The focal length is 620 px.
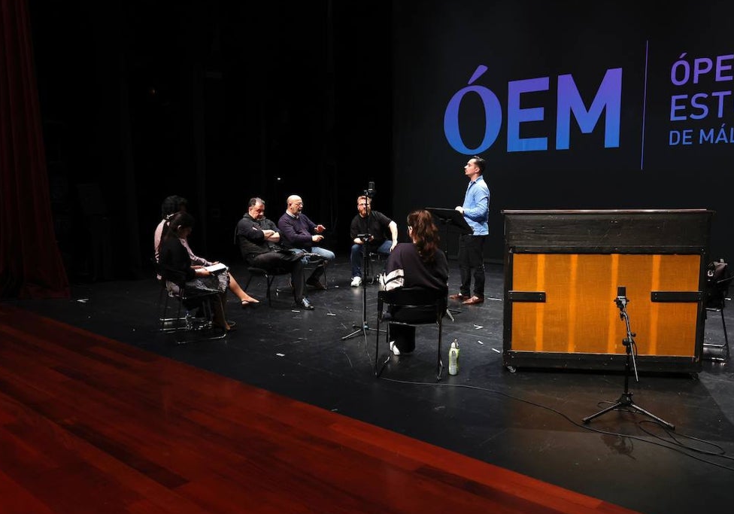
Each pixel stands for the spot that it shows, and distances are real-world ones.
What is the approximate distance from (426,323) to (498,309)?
7.67 ft

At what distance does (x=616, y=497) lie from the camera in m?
2.67

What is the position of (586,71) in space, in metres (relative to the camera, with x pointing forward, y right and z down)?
(8.80, 3.13, -2.64)

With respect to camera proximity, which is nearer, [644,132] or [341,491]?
[341,491]

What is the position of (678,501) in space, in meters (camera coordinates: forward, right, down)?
(2.63, 1.34, 1.05)

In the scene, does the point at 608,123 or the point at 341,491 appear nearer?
the point at 341,491

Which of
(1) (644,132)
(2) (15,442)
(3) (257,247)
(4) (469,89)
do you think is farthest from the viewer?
(4) (469,89)

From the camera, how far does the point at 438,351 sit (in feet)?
14.8

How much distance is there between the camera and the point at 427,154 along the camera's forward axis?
10.7 m

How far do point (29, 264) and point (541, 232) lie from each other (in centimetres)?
625

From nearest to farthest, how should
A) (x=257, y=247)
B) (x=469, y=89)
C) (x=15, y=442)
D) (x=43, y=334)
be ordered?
1. (x=15, y=442)
2. (x=43, y=334)
3. (x=257, y=247)
4. (x=469, y=89)

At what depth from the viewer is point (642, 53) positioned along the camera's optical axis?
8.33 metres

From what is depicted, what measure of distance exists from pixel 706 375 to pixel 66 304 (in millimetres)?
6509

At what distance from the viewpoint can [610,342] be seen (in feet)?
14.0

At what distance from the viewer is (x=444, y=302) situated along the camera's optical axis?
178 inches

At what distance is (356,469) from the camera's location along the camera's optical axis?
9.79 ft

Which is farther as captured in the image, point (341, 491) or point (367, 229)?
point (367, 229)

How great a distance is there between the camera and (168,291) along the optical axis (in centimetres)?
609

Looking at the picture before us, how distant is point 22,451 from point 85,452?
12.9 inches

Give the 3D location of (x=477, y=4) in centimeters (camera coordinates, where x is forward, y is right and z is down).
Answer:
(979, 175, -398)

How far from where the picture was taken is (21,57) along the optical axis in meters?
7.44

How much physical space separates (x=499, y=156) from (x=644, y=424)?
6774 millimetres

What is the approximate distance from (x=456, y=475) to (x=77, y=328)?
4443 millimetres
